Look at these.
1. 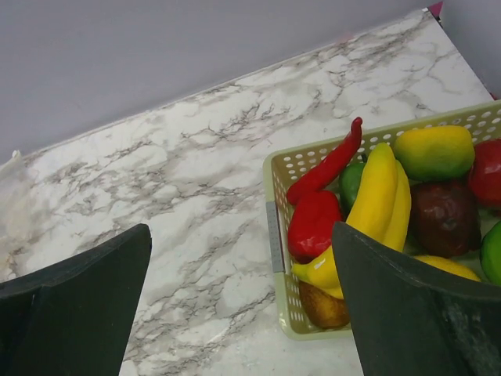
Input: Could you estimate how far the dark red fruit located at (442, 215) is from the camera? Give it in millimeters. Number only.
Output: 302
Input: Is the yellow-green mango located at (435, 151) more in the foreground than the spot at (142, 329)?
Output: yes
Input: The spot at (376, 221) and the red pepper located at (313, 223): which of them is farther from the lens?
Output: red pepper located at (313, 223)
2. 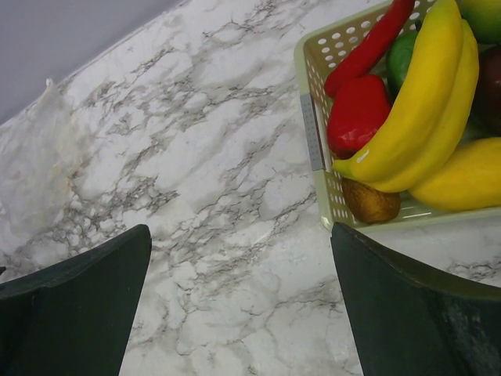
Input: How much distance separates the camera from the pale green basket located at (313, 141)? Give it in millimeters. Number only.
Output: 299
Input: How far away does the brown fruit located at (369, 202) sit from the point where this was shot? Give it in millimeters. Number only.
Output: 301
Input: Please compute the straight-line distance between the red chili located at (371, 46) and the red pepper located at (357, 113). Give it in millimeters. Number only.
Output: 70
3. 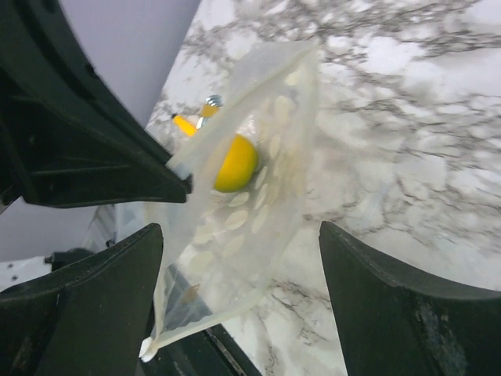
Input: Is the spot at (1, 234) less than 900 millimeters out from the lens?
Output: yes
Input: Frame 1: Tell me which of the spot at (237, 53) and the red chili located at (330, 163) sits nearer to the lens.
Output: red chili located at (330, 163)
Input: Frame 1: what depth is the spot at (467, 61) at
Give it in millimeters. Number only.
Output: 463
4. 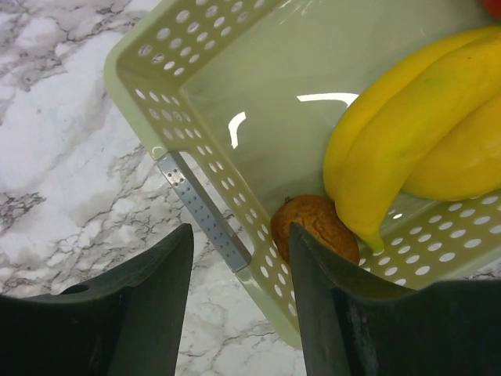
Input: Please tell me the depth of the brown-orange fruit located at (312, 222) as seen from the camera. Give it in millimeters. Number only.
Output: 205
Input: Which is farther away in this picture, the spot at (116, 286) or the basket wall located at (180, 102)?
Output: basket wall located at (180, 102)
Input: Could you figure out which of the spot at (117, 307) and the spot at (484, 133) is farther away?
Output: spot at (484, 133)
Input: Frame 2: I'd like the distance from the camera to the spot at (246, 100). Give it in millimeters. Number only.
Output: 441
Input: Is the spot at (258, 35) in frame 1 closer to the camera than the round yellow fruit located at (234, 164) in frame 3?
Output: no
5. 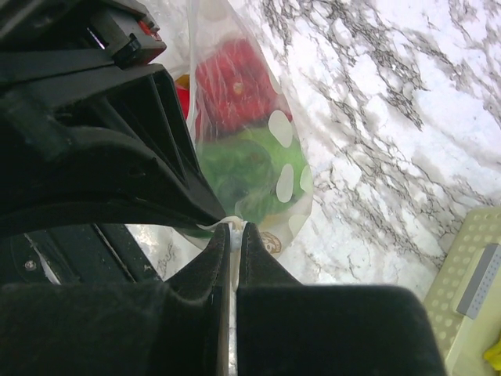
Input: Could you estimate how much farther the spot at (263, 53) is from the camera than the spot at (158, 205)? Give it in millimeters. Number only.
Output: 276
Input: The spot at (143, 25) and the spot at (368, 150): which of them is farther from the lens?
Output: spot at (368, 150)
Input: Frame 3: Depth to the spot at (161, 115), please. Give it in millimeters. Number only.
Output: 612
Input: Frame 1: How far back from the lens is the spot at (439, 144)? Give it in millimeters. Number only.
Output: 295
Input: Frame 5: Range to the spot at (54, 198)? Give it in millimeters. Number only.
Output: 82
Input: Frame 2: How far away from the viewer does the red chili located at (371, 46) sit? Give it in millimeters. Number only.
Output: 306
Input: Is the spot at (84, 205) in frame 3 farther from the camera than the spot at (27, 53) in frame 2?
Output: no
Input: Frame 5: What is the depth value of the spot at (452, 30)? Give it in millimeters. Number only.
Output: 423
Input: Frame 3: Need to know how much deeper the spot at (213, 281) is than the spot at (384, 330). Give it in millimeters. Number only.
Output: 326
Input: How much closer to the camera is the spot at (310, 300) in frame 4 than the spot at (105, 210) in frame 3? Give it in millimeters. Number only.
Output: 597
